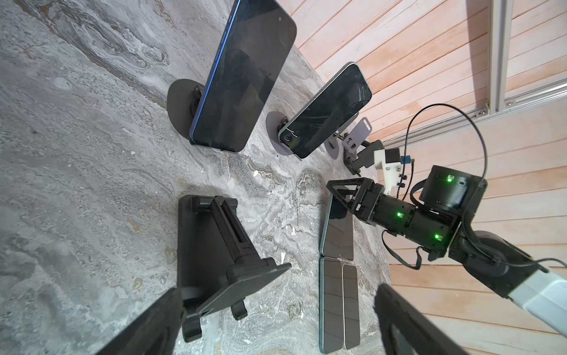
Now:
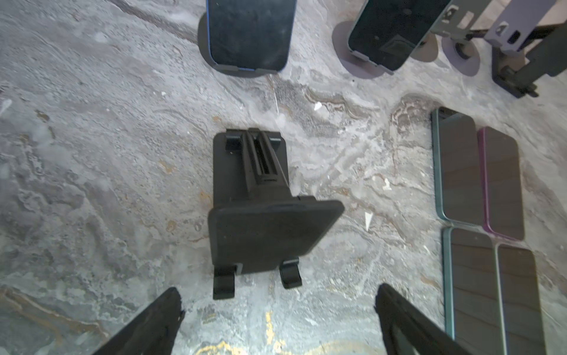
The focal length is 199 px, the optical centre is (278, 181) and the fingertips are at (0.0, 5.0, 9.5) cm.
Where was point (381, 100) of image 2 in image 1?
[292, 171]
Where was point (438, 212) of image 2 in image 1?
[319, 249]
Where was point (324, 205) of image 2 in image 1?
[283, 267]
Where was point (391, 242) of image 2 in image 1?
[294, 271]
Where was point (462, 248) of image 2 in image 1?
[329, 267]
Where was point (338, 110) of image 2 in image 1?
[268, 177]
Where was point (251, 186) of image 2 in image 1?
[235, 253]
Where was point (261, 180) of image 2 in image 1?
[241, 248]
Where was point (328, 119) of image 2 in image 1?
[261, 184]
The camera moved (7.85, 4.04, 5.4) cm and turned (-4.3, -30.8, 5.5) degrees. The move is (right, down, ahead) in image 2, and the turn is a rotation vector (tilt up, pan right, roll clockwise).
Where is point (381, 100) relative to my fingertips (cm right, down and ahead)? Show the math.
Match in image 1: (292, 171)
Lens distortion: small, but non-square pixels can throw off triangulation
Estimated depth ≈ 25.0 cm
Right of the camera ≈ 12.9 cm
Down from the camera ≈ -9.6 cm
From the fingertips = (right, down, depth) − fingertips = (12.9, -9.6, 25.0) − (0.0, 5.0, 9.5) = (12.9, -14.6, 15.5) cm
Is that point where the fingertips would close? no
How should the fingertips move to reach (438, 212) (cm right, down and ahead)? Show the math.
Match in image 1: (319, 249)
Lens distortion: small, but non-square pixels can throw off triangulation
Estimated depth ≈ 23.7 cm
Right of the camera ≈ 19.1 cm
Down from the camera ≈ 3.5 cm
From the fingertips = (right, down, depth) − fingertips = (19.1, 3.5, 23.7) − (0.0, 5.0, 9.5) = (19.1, -1.5, 14.2) cm
Is that point where the fingertips would close? no
